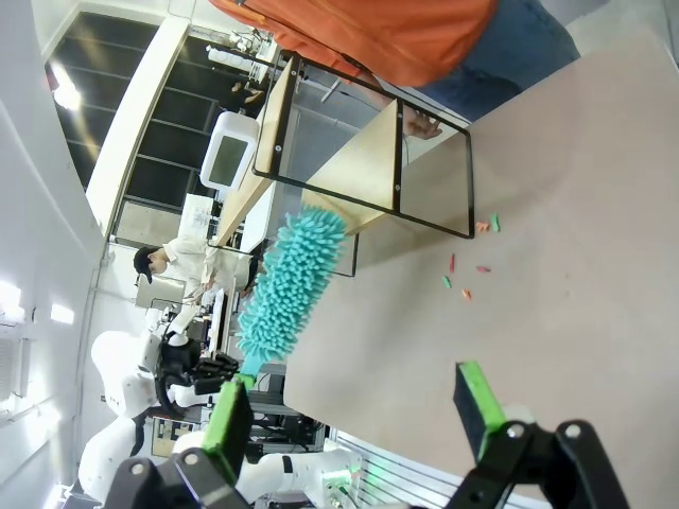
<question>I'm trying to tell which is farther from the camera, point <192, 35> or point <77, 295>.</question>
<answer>point <192, 35></answer>
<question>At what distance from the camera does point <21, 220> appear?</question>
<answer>214 centimeters</answer>
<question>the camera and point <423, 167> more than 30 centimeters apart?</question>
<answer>yes</answer>
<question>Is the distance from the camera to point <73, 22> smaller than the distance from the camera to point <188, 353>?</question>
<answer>no</answer>
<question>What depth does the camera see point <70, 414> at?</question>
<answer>432 centimeters</answer>
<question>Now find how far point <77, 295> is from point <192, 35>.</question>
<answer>462 centimeters</answer>
